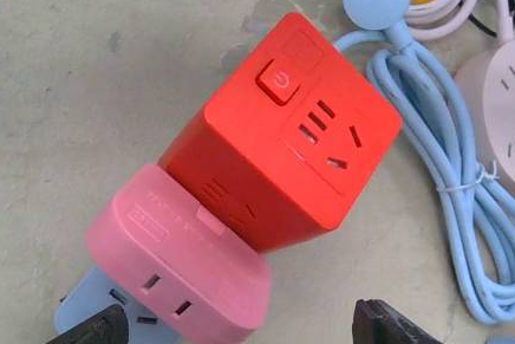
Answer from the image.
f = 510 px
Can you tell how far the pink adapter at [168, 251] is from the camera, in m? 0.159 m
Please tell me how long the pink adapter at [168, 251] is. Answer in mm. 61 mm
